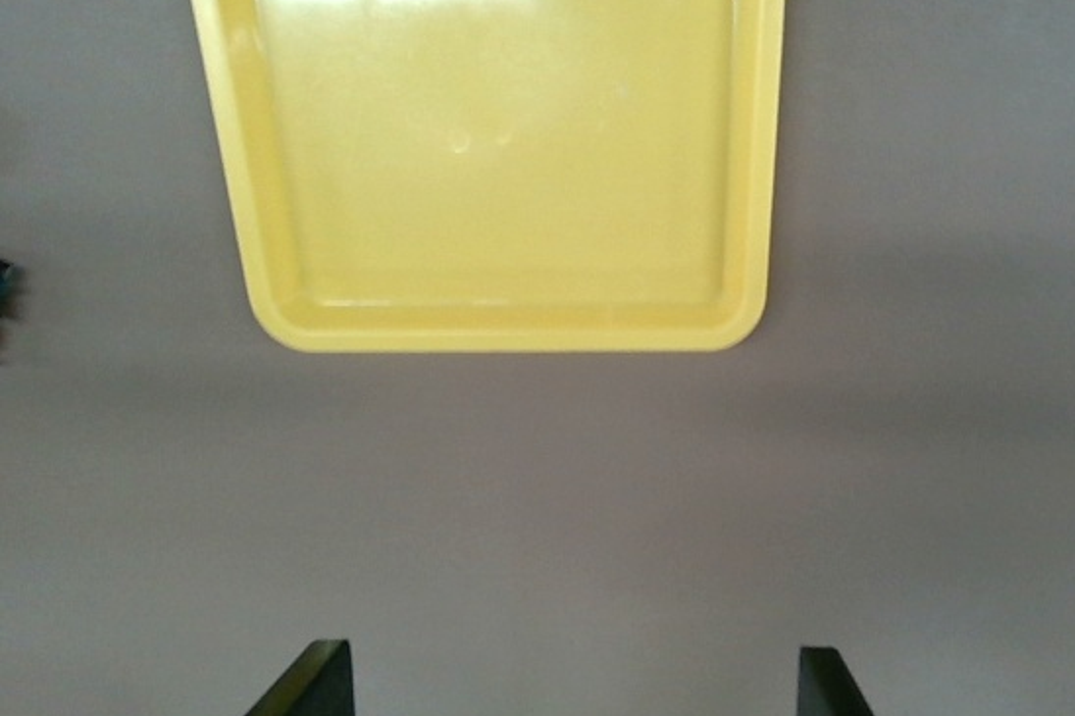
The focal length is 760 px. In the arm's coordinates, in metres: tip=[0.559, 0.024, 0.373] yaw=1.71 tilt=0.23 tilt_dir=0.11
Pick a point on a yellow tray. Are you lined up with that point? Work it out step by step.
Yellow tray: at (491, 332)
Spot straight below the gripper: (614, 285)
Gap right in the picture ≈ -0.081 m
Gap up in the picture ≈ -0.026 m
Picture right, in the arm's axes = (cos(yaw), sin(yaw)) = (cos(1.71), sin(1.71)) = (-0.139, 0.990)
Picture up, in the arm's axes = (-sin(yaw), cos(yaw)) = (-0.990, -0.139)
Move = gap right × picture right + gap up × picture up = -0.081 × (-0.139, 0.990) + (-0.026) × (-0.990, -0.139) = (0.037, -0.077) m
Target = tip + move = (0.559, 0.024) + (0.037, -0.077) = (0.596, -0.053) m
Distance to move = √(0.037² + (-0.077)²) = 0.085 m
Lined up (within 0.02 m)? 0.085 ≥ 0.02, so no
